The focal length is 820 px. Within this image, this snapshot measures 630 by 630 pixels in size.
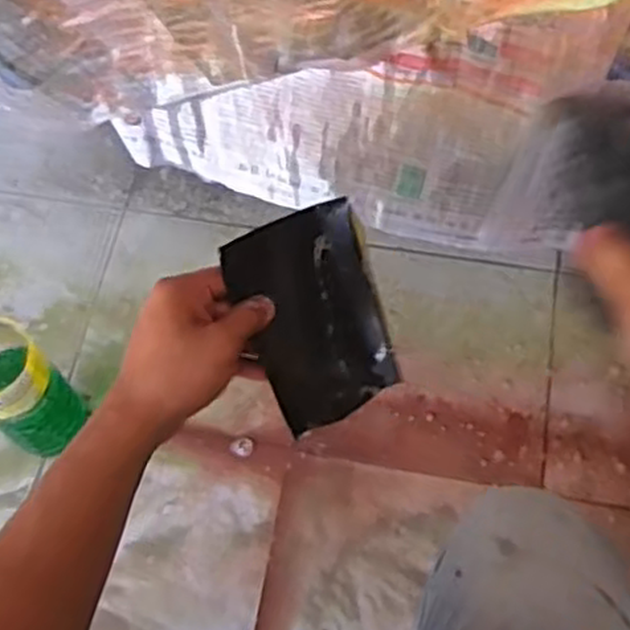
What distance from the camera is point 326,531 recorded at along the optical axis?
0.97 m

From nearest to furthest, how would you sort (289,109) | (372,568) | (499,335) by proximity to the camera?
(289,109) < (372,568) < (499,335)

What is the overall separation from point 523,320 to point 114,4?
0.71 meters

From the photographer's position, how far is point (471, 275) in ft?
3.70

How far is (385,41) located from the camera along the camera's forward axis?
538 millimetres

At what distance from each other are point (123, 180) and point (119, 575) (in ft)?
1.85

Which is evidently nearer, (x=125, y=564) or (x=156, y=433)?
(x=156, y=433)

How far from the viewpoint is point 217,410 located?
1.03m

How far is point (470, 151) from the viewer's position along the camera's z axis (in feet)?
2.02

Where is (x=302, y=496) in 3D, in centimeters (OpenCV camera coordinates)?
(-1.5, 22.0, 99.3)

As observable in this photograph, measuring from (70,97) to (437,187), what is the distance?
12.12 inches

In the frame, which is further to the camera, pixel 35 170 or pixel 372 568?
pixel 35 170

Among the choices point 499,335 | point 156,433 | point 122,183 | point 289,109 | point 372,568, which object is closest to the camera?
point 156,433

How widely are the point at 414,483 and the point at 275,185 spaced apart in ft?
1.45

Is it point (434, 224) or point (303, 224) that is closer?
point (303, 224)

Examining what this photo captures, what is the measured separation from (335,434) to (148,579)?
278 millimetres

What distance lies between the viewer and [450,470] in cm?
100.1

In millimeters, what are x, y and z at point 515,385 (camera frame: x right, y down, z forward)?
(255, 90, 1050)

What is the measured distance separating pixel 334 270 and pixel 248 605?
1.735ft

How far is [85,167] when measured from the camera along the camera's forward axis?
1224mm

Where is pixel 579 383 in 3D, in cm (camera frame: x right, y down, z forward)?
(33.6, 8.7, 105.2)

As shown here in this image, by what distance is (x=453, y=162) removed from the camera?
0.63 m

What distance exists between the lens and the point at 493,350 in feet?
3.53
